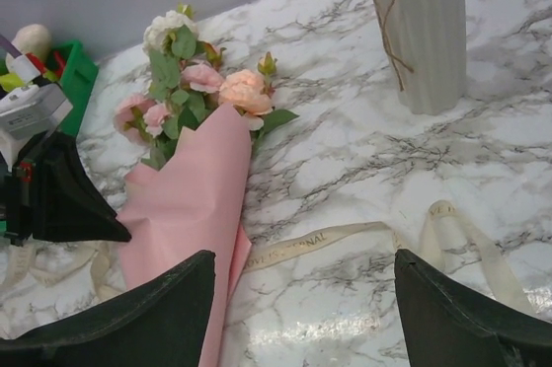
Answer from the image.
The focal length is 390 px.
Say someone nudges the pink paper located at (181, 210) straight toward the middle of the picture. Would it slide left or right? Answer: right
Is 'go right' good advice for getting the gripper to the vase, judging by the camera view? Answer: yes
